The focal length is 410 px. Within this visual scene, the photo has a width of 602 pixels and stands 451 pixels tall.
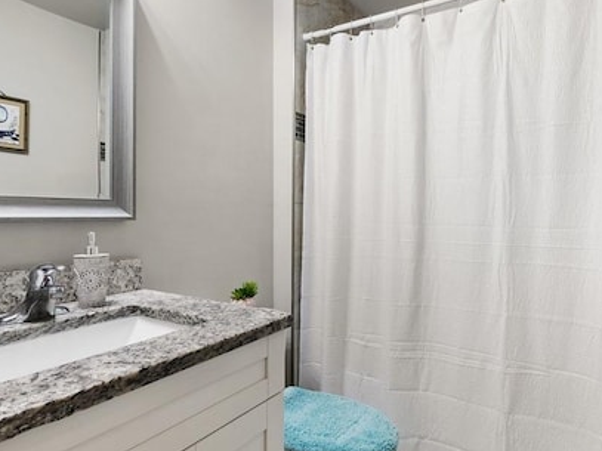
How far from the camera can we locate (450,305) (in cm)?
149

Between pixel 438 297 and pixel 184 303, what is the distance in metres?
0.93

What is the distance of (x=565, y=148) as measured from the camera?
4.13 feet

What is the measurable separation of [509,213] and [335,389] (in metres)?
1.00

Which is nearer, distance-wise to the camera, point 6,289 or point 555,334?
point 6,289

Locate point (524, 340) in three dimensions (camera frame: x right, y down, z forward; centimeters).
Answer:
(76, 39, 135)

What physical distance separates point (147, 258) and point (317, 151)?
83 cm

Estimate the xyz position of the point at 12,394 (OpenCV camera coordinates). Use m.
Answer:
(-0.37, 0.21, 0.56)

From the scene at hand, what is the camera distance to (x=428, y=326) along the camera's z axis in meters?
1.55

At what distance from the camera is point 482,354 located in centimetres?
143

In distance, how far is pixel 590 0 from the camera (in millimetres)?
1197

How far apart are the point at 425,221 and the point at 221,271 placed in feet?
2.67

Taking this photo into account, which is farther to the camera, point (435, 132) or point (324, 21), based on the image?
point (324, 21)

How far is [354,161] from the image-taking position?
171 centimetres

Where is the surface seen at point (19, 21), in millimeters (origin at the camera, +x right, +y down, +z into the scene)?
(-706, -519, 1063)

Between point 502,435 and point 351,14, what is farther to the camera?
point 351,14

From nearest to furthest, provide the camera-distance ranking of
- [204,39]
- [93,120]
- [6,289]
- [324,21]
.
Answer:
[6,289] → [93,120] → [204,39] → [324,21]

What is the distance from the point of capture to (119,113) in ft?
4.08

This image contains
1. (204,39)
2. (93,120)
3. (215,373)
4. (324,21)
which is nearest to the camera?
(215,373)

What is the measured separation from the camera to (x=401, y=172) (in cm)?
157

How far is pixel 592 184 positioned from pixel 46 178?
62.1 inches

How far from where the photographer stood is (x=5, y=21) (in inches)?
40.9

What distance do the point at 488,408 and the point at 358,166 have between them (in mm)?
1024
